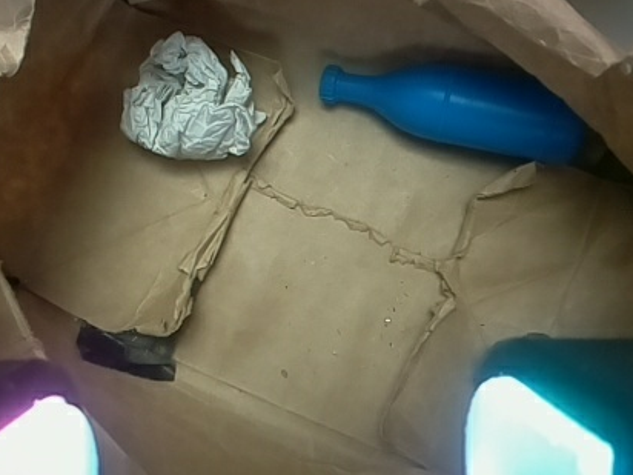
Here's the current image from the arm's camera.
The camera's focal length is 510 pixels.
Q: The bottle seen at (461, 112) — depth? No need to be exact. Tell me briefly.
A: About 22 cm from the camera.
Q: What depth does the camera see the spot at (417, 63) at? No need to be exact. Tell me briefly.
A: Its depth is about 23 cm.
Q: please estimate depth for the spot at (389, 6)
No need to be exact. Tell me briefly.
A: Maybe 21 cm.
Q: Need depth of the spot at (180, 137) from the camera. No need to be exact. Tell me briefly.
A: The camera is 21 cm from the spot at (180, 137).
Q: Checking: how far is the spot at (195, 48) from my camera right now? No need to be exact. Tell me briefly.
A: Depth: 20 cm.
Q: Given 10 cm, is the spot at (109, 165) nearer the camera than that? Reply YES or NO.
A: NO
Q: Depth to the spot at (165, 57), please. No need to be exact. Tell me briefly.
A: 20 cm.
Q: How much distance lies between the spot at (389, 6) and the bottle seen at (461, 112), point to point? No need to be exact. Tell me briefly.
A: Estimated: 5 cm.
